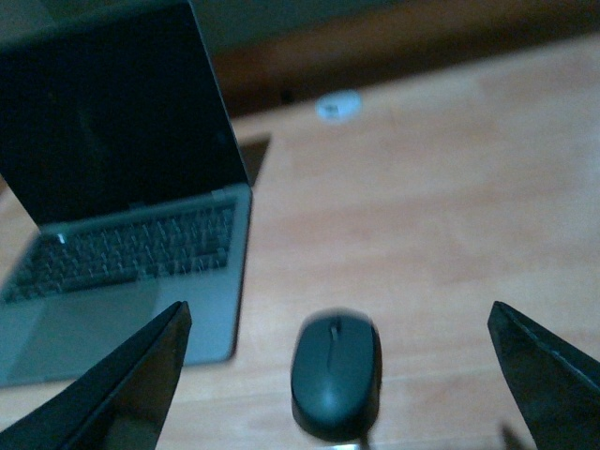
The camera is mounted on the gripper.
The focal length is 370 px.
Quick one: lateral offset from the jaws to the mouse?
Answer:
right: 0.6 inches
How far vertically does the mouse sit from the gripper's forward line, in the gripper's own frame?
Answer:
down: 5.2 inches
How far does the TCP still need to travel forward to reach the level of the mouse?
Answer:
about 3.6 inches
